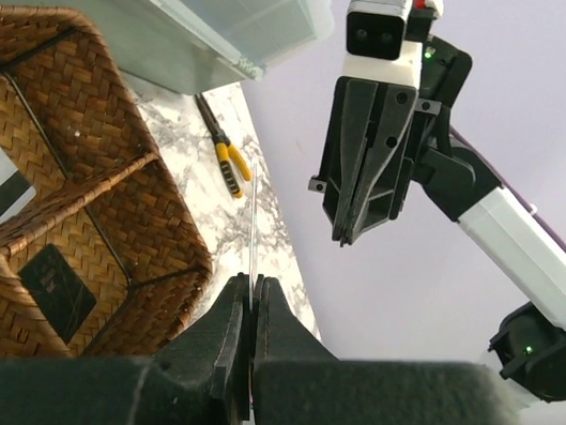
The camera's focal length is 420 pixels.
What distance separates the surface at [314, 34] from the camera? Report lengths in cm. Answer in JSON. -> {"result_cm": 49.3}
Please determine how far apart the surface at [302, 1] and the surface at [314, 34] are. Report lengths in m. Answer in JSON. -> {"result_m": 0.090}
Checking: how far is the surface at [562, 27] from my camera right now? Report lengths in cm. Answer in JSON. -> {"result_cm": 73.4}
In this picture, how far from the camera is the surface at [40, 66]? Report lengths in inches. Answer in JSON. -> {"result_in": 10.8}
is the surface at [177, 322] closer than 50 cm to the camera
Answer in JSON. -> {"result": true}
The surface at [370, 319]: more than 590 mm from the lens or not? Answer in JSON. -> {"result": true}
